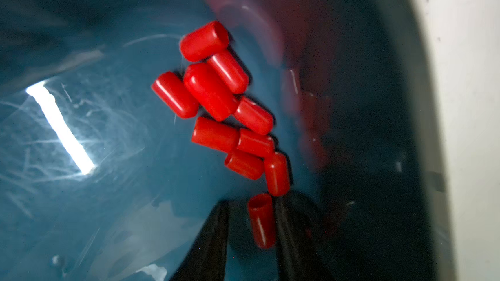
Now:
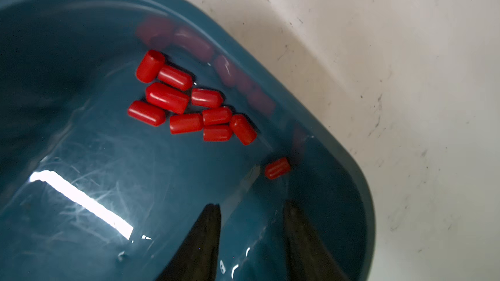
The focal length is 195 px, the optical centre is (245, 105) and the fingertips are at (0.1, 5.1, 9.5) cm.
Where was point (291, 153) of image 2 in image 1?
[318, 222]
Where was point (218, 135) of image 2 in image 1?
[245, 168]
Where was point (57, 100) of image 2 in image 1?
[58, 27]
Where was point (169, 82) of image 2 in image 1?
[220, 75]
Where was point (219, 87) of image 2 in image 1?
[273, 107]
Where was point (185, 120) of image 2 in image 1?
[216, 132]
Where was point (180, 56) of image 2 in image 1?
[245, 45]
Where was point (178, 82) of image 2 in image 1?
[231, 81]
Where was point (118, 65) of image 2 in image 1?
[159, 20]
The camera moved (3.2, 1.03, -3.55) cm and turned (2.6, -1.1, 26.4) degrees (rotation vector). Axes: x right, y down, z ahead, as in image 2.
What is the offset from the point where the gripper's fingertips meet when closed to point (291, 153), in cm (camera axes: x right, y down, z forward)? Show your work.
In image 1: (318, 222)
Lens distortion: small
With the camera's turn undone = (318, 222) rotated by (-2.6, 1.1, -26.4) degrees = (372, 188)
Parallax in x = 372 − 291 = 81 px
Pixels from centre = 372 − 245 = 127 px
Depth = (focal length × move right − pixels from centre × move ahead) ÷ parallax = (195 × 3.2 − 127 × (-3.55)) ÷ 81 = (624 − (-450.85)) ÷ 81 = 1074.85 ÷ 81 = 13.3 cm
Right of the camera ≈ 3.1 cm
Down from the camera ≈ 3.1 cm
From the fingertips = (right, down, depth) − fingertips = (3.1, 3.1, 13.3) − (0.1, 5.1, 9.5) = (3.0, -2.0, 3.8) cm
Between the fingers? no
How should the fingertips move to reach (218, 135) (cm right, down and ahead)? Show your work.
In image 1: (245, 168)
Lens distortion: small
With the camera's turn undone = (245, 168) rotated by (-2.6, 1.1, -26.4) degrees = (279, 170)
Parallax in x = 279 − 218 = 61 px
Pixels from centre = 279 − 245 = 34 px
Depth = (focal length × move right − pixels from centre × move ahead) ÷ parallax = (195 × 3.2 − 34 × (-3.55)) ÷ 61 = (624 − (-120.7)) ÷ 61 = 744.7 ÷ 61 = 12.2 cm
Right of the camera ≈ -1.7 cm
Down from the camera ≈ 1.7 cm
From the fingertips = (right, down, depth) − fingertips = (-1.7, 1.7, 12.2) − (0.1, 5.1, 9.5) = (-1.8, -3.4, 2.7) cm
Between the fingers? no
